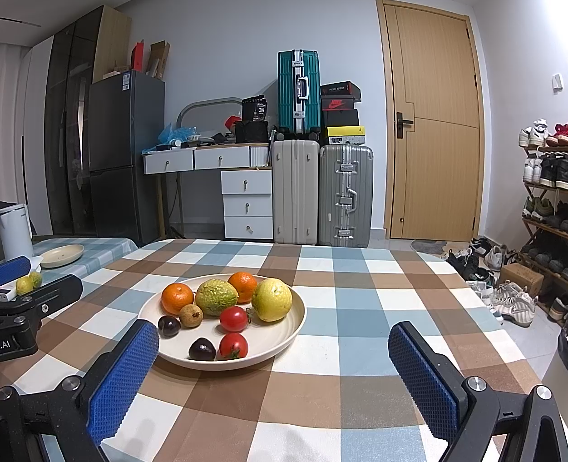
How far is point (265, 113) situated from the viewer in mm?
1796

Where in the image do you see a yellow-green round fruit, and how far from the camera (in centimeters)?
(272, 299), 30.7 centimeters

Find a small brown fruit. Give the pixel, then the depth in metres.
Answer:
[191,315], 0.296 metres

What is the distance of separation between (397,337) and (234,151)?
1846 millimetres

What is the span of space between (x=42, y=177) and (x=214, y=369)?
3.243 meters

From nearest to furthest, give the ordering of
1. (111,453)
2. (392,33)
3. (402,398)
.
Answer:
(111,453)
(402,398)
(392,33)

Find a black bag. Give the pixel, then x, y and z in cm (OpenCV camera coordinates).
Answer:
[256, 111], at (-17.7, -80.6, 175.3)

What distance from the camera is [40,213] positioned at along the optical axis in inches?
88.10

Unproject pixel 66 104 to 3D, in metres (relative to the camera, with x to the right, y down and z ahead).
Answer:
(-2.084, -1.281, 1.880)

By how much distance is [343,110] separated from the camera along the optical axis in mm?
1766

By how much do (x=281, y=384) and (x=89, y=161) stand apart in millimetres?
2489

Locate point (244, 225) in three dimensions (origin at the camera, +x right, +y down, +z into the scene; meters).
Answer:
(-0.270, -0.042, 1.928)

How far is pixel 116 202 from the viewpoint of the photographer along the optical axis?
77.15 inches

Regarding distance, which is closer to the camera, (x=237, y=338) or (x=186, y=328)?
(x=237, y=338)

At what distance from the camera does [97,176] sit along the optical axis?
1.930m

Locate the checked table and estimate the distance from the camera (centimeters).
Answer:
(352, 410), 19.1 centimeters

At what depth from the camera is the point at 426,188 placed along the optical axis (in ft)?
7.080

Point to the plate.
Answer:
(288,333)

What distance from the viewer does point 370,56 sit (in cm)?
192.4

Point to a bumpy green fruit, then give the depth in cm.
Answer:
(216, 296), 31.3 cm

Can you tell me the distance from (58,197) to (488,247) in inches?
157.44

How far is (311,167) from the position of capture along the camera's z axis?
68.90 inches

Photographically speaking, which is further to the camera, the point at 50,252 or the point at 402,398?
the point at 50,252
